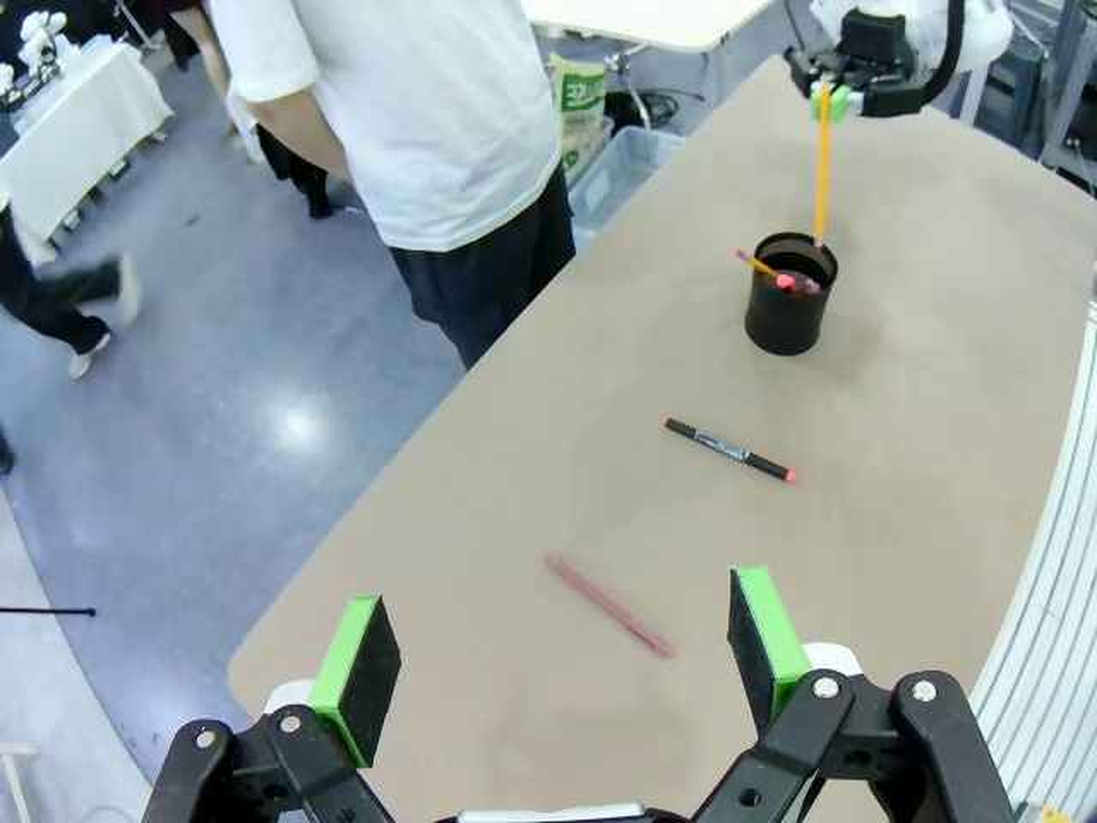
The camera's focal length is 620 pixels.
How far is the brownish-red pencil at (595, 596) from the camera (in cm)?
55.7
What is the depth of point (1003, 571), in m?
0.467
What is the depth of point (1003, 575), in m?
0.467
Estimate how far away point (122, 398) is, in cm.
206.3
